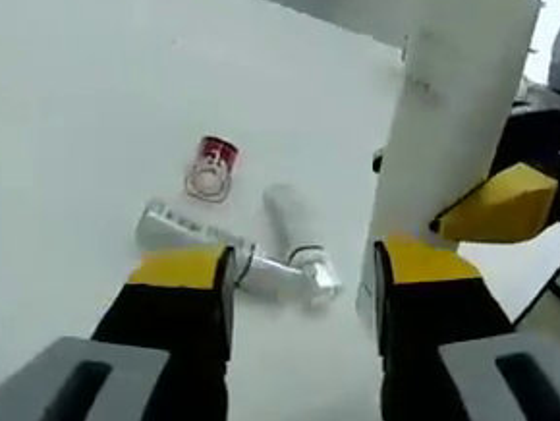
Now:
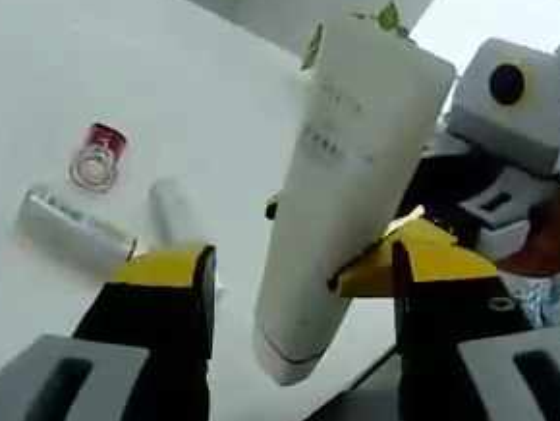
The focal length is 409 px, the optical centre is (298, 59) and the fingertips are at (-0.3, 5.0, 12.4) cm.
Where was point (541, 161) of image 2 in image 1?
out of view
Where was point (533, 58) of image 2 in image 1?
out of view
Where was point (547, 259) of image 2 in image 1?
out of view
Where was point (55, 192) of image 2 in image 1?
[171, 206]
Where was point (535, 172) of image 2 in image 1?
out of view
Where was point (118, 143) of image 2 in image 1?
[230, 154]
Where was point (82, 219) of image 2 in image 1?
[200, 229]
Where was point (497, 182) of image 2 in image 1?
out of view
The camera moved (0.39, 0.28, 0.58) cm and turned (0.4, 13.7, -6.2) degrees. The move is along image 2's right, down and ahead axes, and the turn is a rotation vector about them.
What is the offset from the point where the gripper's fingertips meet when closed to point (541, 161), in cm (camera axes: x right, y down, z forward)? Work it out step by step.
In image 1: out of view, so can't triangulate
Depth by eye ≈ 18.5 cm
Right of the camera ≈ 12.9 cm
Down from the camera ≈ 5.4 cm
Offset = (right, down, depth) - fingertips = (12.9, 5.4, 18.5) - (-0.3, 5.0, 12.4) = (13.2, 0.4, 6.1) cm
Is that point where the fingertips would close? no
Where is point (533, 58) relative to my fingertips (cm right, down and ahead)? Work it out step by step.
In image 1: out of view, so can't triangulate
Depth by eye ≈ 19.2 cm
Right of the camera ≈ 12.5 cm
Down from the camera ≈ 0.0 cm
Offset = (right, down, depth) - fingertips = (12.5, 0.0, 19.2) - (-0.3, 5.0, 12.4) = (12.8, -5.0, 6.8) cm
Is that point where the fingertips would close? no
